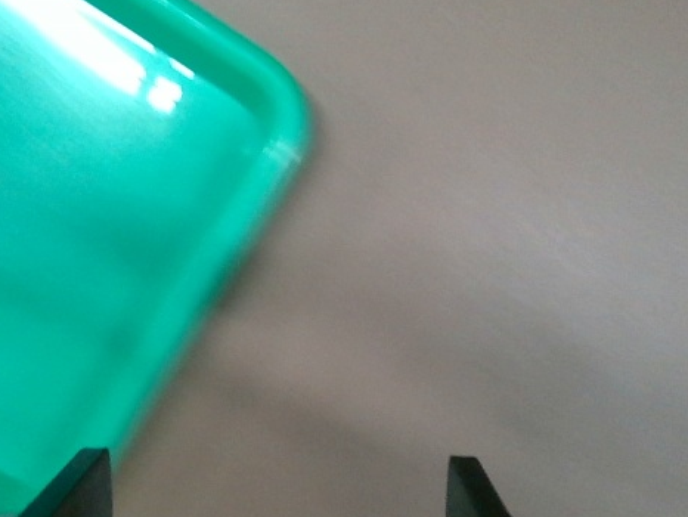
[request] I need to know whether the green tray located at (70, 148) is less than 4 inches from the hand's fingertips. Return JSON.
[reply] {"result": false}
